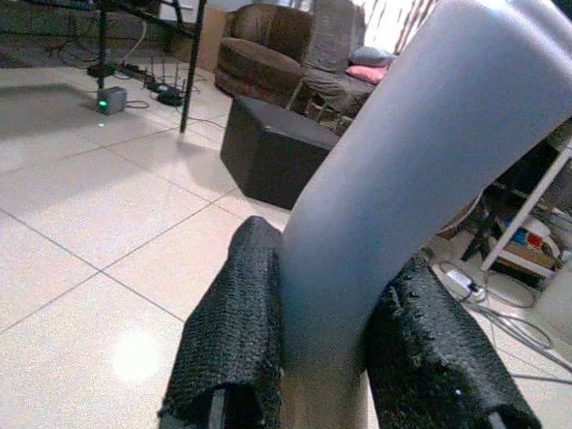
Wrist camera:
**Question:** What is the depth value of the surface at (551, 371), in centimeters? Number only.
**Answer:** 112.7

**Question:** How far does the camera sit from the surface at (446, 138), in centimeters? Number only.
**Answer:** 6.1

**Question:** distance camera the surface at (474, 333)
[centimeters] Number only.
**Answer:** 6.2

**Question:** the depth at the surface at (353, 264), in centimeters? Number only.
**Answer:** 6.6

**Question:** Pick the farther one: the surface at (106, 378) or the surface at (94, 299).
**Answer:** surface at (94, 299)

**Question:** The surface at (138, 334) — depth, in centimeters? Number only.
**Answer:** 81.2

**Question:** How far is the surface at (551, 371) away from the surface at (106, 378), in centimeters? Number only.
**Answer:** 116.9

**Question:** Estimate how far the surface at (474, 333) lies from the surface at (353, 264) in the physical scene. [centimeters] Number only.
**Answer:** 2.1

